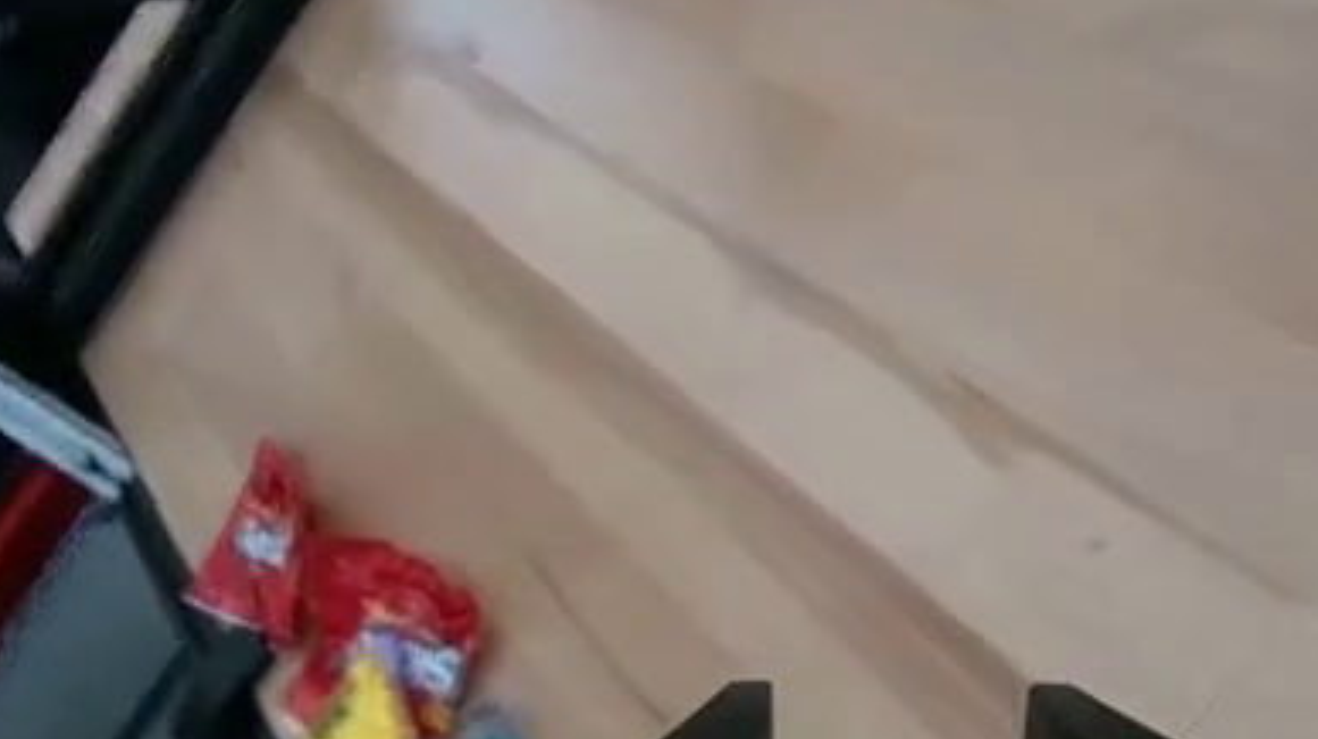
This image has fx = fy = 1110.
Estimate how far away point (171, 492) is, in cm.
47.1
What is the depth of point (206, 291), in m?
0.510
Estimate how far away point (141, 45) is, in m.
0.596
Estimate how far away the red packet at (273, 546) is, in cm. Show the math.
Actual size: about 5.9 cm
Opposite edges: (236, 622), (306, 482)
Size in the image = sqrt((306 - 236)^2 + (622 - 482)^2) = 157 px
Distance from the camera = focal length * actual size / size in the image = 1110 * 5.9 / 157 = 41.7 cm
